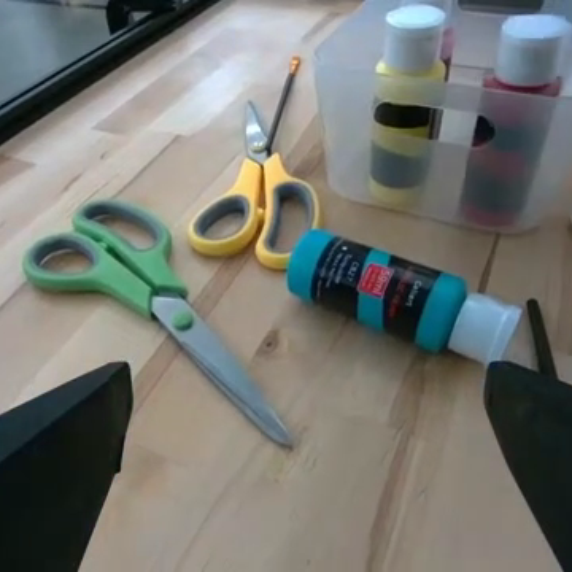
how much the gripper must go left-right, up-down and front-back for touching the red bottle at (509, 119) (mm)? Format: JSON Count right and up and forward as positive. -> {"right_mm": 100, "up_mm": 49, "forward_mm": 150}
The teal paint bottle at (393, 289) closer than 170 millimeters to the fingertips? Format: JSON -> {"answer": true}
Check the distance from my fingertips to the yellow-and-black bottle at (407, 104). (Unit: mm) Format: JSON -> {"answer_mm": 191}
